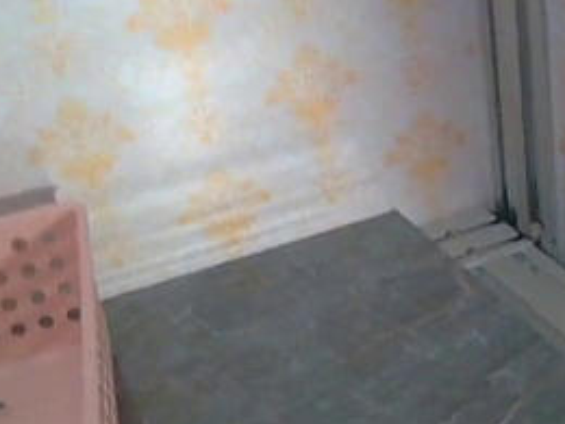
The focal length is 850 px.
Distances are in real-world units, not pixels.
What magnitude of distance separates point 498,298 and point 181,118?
0.712ft

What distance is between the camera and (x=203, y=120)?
0.528 meters

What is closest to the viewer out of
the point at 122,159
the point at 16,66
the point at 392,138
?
the point at 16,66

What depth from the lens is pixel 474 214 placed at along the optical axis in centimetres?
60.0

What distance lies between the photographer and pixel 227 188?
548 mm

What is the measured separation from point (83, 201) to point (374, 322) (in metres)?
0.190

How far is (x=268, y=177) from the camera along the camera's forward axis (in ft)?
1.815

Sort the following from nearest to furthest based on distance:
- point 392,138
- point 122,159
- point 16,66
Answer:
point 16,66
point 122,159
point 392,138

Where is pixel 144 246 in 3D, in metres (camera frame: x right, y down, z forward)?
(-0.084, 0.022, 0.545)

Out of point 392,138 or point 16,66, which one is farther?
point 392,138

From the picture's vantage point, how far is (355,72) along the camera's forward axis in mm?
545

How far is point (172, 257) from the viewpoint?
55.3 centimetres

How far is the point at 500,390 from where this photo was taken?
0.389 meters

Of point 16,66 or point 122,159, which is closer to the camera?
point 16,66

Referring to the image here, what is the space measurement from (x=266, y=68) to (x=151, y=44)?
0.070 metres

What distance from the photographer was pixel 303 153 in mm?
554

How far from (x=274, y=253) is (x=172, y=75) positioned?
0.131 metres

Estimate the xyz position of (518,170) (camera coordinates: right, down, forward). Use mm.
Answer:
(164, -29, 578)

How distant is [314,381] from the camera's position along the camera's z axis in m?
0.426

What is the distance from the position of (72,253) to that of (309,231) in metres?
0.167

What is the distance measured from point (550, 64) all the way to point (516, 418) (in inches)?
10.34

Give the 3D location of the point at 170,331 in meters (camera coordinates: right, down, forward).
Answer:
(-0.062, 0.068, 0.493)
